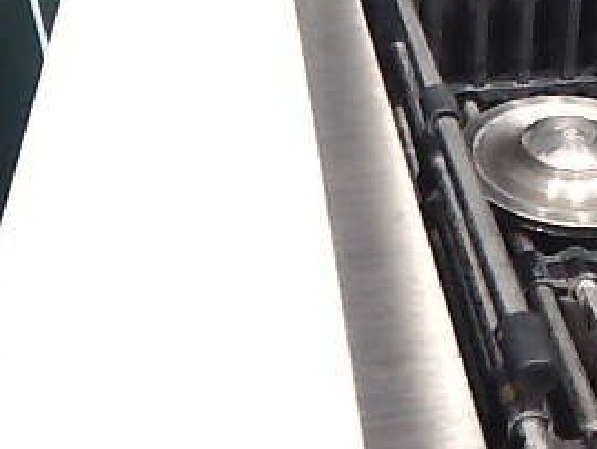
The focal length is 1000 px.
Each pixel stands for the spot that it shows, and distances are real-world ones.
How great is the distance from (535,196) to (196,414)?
18.4 cm

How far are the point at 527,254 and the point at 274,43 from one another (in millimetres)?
115

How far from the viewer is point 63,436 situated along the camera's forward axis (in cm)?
21.5

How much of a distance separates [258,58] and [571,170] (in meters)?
0.122

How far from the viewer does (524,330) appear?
0.232 meters

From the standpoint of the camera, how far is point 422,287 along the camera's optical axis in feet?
0.785

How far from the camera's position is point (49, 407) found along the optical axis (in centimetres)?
22.2

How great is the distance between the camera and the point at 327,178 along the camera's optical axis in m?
0.277

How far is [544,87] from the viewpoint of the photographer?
16.93 inches

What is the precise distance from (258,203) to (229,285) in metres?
0.033

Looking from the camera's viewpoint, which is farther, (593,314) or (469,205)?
(593,314)

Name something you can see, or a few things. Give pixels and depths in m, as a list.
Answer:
- counter (178, 258): 0.256 m

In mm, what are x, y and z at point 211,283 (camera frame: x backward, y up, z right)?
(-248, -14, -21)

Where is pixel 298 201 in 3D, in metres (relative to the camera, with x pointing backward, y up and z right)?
(-0.272, 0.006, 0.000)

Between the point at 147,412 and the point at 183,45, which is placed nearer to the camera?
the point at 147,412

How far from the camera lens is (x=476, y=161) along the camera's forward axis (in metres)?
0.378

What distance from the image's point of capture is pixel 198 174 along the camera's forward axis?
0.285 meters

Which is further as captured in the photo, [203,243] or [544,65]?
[544,65]
